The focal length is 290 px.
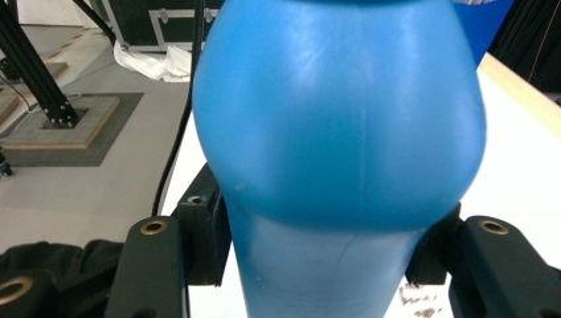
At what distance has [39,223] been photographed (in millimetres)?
1074

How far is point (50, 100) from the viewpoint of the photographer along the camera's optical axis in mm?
1372

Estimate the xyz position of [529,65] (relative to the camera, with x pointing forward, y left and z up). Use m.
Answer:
(1.298, -1.135, 0.423)

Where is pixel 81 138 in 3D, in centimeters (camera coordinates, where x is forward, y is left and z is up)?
(138.6, 96.4, 9.8)

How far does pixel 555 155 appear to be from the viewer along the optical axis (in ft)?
1.167

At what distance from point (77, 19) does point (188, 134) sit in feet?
9.962

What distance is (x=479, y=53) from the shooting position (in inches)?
13.97

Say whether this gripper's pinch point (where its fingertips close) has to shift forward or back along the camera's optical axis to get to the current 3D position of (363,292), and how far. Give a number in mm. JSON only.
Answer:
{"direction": "back", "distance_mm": 41}

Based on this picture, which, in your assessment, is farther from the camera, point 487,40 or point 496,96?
point 496,96

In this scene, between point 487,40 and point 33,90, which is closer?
point 487,40

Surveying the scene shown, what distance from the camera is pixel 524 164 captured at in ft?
1.132

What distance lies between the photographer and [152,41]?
185.2 cm

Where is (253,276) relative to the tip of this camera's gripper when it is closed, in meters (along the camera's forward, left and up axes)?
(-0.035, 0.016, -0.025)

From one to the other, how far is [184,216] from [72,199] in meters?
1.359

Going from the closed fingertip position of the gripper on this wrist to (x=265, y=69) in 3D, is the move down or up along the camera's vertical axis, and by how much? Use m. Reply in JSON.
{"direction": "up", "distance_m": 0.021}

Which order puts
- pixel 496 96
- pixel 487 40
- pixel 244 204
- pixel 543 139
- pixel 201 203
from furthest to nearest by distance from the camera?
pixel 496 96
pixel 543 139
pixel 487 40
pixel 201 203
pixel 244 204

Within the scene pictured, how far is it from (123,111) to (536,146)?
1.718 m

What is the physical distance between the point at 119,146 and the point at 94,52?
1.253m

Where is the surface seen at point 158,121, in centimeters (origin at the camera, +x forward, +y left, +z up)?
(152.1, 64.6, 19.8)

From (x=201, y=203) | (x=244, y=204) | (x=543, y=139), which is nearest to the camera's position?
(x=244, y=204)

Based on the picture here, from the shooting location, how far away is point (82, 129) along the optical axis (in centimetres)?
143.6

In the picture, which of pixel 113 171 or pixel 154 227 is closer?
pixel 154 227

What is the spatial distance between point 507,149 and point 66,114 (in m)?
1.751

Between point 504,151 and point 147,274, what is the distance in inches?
17.22

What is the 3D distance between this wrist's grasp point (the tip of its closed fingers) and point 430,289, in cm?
20.3

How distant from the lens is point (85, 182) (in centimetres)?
121.6

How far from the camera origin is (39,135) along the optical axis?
1401 mm
